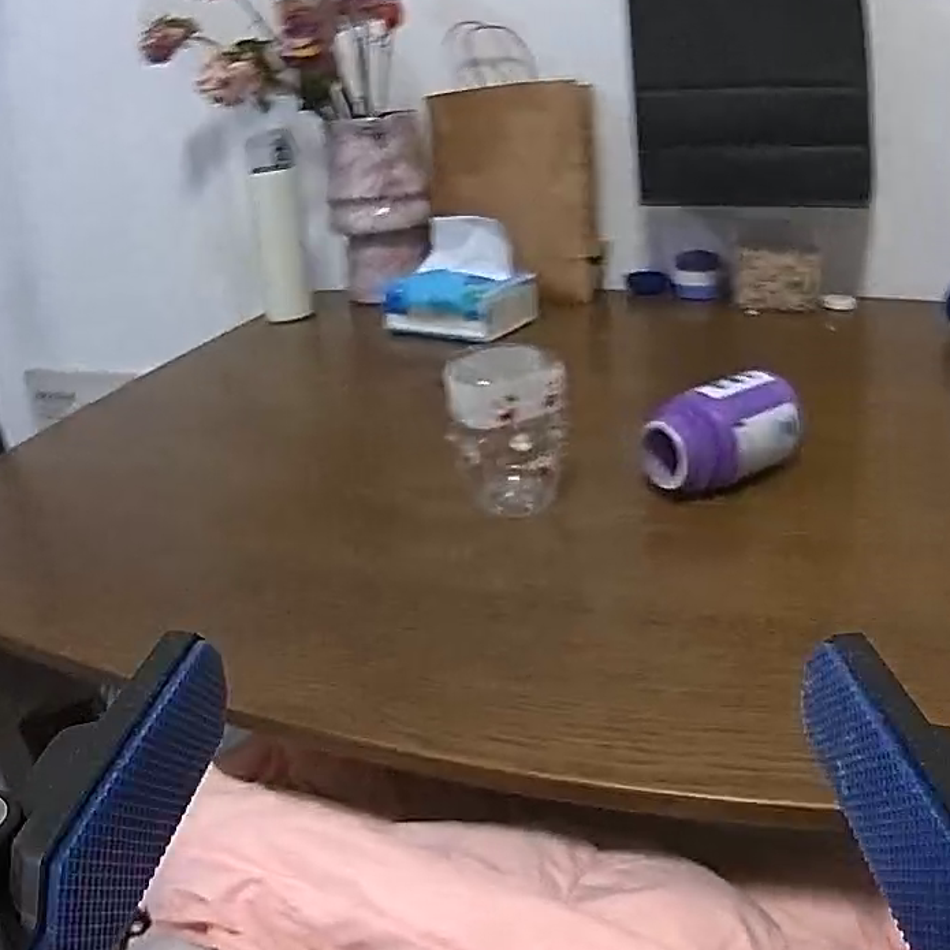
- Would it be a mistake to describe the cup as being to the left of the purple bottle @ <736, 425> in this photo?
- no
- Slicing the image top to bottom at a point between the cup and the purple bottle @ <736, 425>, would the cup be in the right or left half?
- left
